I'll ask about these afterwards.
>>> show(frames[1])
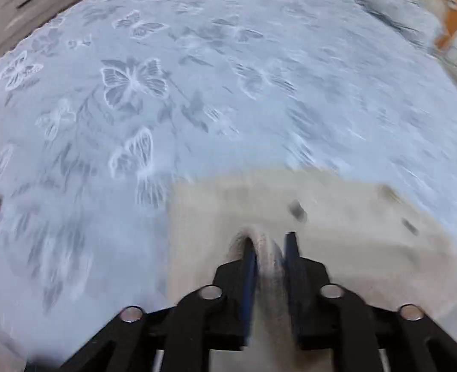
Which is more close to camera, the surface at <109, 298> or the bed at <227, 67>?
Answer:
the surface at <109, 298>
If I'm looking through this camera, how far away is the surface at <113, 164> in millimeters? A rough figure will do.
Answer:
342 mm
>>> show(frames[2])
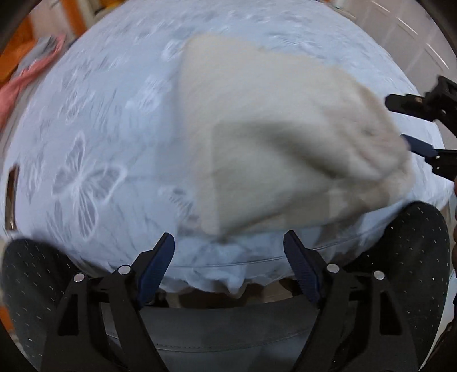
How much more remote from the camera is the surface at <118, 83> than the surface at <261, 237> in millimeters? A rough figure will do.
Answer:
56 mm
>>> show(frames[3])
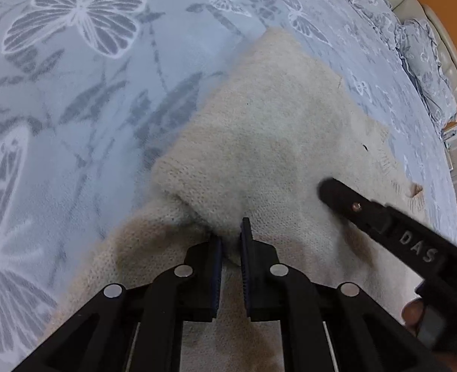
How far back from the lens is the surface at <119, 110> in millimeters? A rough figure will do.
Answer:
118 mm
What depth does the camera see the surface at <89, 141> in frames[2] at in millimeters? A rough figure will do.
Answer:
195 mm
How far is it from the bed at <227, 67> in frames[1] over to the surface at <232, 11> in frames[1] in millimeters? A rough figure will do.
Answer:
306 mm
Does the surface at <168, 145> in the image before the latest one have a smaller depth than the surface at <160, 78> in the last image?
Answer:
no
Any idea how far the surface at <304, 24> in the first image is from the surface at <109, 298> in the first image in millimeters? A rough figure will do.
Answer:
910 mm
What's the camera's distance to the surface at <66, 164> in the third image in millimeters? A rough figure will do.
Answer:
96 mm
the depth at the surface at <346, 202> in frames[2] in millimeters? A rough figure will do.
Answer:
159 mm
